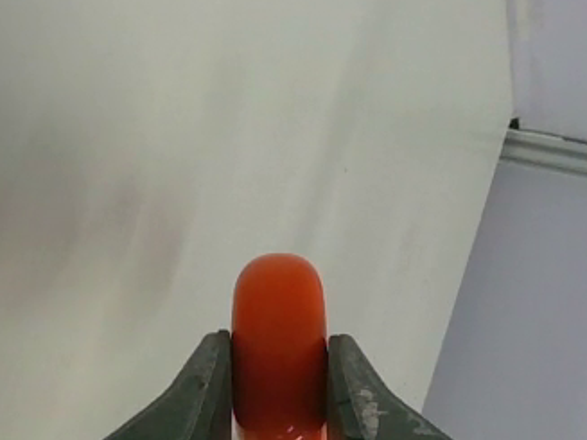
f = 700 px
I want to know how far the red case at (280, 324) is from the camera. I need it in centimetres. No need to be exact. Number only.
14
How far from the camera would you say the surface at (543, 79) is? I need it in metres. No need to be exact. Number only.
0.71
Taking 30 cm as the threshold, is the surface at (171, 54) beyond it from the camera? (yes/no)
No
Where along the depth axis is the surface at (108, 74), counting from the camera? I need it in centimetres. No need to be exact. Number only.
17
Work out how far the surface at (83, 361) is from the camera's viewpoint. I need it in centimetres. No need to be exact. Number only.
19
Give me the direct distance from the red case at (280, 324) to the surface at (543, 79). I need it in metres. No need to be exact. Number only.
0.64
